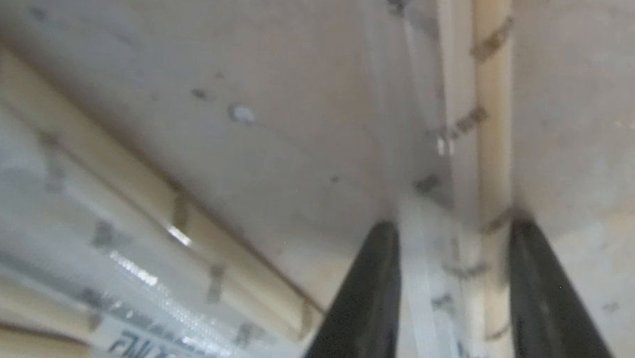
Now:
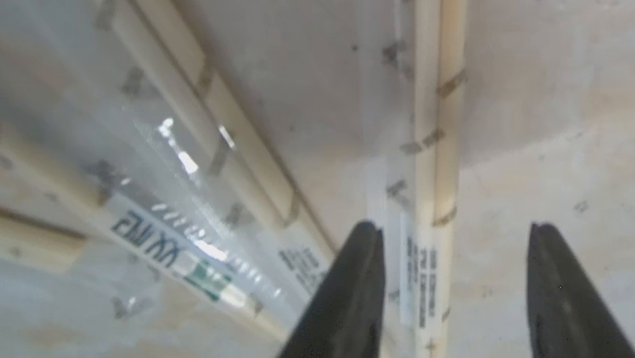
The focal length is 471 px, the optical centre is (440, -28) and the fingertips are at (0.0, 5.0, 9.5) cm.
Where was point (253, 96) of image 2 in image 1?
[234, 225]
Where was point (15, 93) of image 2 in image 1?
out of view
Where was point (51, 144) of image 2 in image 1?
[34, 276]
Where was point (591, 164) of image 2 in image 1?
[619, 271]
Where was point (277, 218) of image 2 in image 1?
[290, 331]
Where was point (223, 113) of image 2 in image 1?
[208, 246]
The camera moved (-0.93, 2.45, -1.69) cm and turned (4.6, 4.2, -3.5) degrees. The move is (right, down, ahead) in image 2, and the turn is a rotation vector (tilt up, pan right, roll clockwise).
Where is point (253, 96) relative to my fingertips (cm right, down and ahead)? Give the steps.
Match in image 1: (234, 225)
Lens distortion: small
With the camera's turn undone = (234, 225) rotated by (-4.6, -4.2, 3.5) degrees = (162, 271)
Parallax in y = 271 - 96 = 175 px
Pixels from centre = 271 - (-28) = 299 px
Depth = (focal length * move down - pixels from centre * move ahead) / parallax = (471 * 2.45 - 299 * (-1.69)) / 175 = (1153.95 - (-505.31)) / 175 = 1659.26 / 175 = 9.5 cm
Right of the camera ~ -3.8 cm
Down from the camera ~ 2.3 cm
Offset = (right, down, depth) - fingertips = (-3.8, 2.3, 9.5) - (0.0, 5.0, 9.5) = (-3.8, -2.7, 0.0) cm
Between the fingers? no
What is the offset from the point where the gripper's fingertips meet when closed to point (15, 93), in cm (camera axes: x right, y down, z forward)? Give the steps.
Match in image 1: out of view, so can't triangulate
Depth by eye ~ 9.4 cm
Right of the camera ~ -8.5 cm
Down from the camera ~ 2.2 cm
Offset = (right, down, depth) - fingertips = (-8.5, 2.2, 9.4) - (0.0, 5.0, 9.5) = (-8.5, -2.8, -0.1) cm
Between the fingers? no
